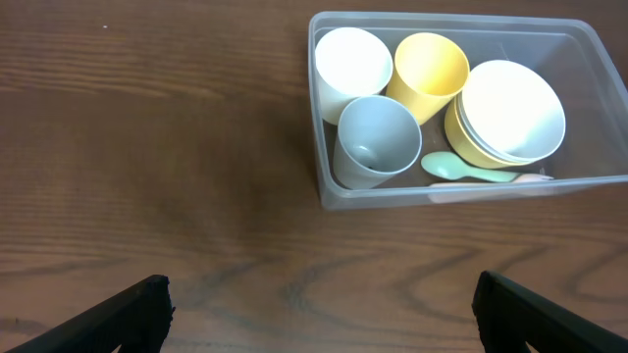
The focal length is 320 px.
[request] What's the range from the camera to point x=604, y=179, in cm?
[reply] Depth: 28.4 centimeters.
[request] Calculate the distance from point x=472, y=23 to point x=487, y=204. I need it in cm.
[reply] That's roughly 19.9 centimeters.
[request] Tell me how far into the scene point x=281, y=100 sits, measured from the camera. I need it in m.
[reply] The camera is 0.380 meters from point x=281, y=100.
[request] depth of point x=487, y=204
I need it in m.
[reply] Roughly 0.368 meters from the viewpoint.
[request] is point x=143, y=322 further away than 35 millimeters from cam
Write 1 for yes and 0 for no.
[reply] 1
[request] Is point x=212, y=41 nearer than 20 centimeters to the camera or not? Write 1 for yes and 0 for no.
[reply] 0
